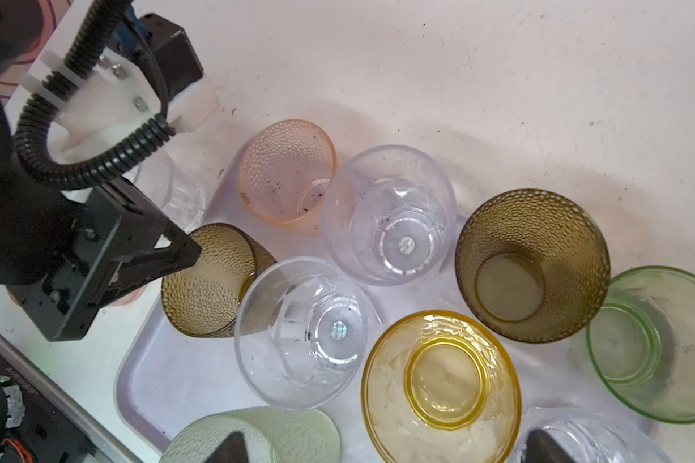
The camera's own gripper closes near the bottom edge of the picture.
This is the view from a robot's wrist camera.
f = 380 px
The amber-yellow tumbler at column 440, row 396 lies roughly 20 cm from the fingertips.
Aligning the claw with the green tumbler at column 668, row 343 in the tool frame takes 19 cm right and 8 cm down.
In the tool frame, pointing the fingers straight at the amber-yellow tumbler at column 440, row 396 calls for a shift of 5 cm right and 14 cm down.
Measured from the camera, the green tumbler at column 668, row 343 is 25 cm away.
